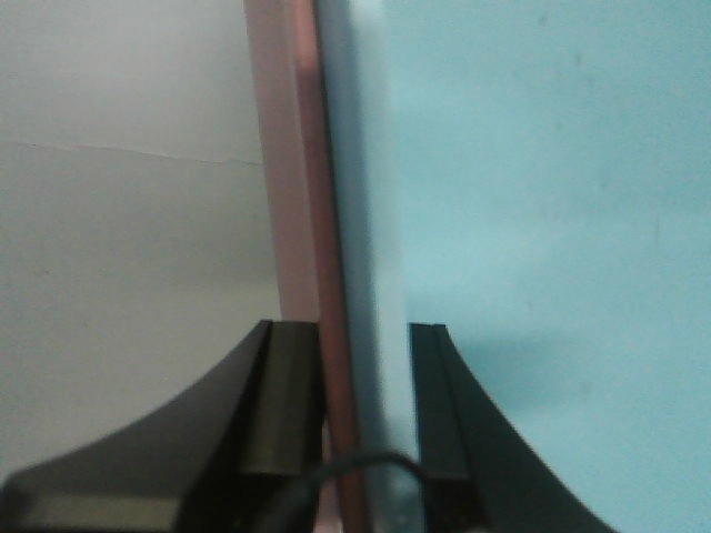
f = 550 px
Prompt: Which is farther away in this picture, the spot located at (323, 167) or the blue bin located at (533, 167)?
Response: The blue bin.

Prompt: depth of the spot at pixel (508, 390)
Response: About 0.198 m.

Prompt: What depth does the camera see the spot at pixel (374, 146) at?
Response: About 0.068 m.

Prompt: depth of the spot at pixel (644, 421)
Response: About 0.204 m.

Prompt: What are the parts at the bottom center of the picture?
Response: The gripper's jaws

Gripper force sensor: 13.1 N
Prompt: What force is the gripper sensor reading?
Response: 13.1 N

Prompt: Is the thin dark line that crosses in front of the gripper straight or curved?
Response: It is curved.

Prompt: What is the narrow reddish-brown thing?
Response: A long, straight strip

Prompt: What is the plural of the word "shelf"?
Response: The plural of "shelf" is "shelves".

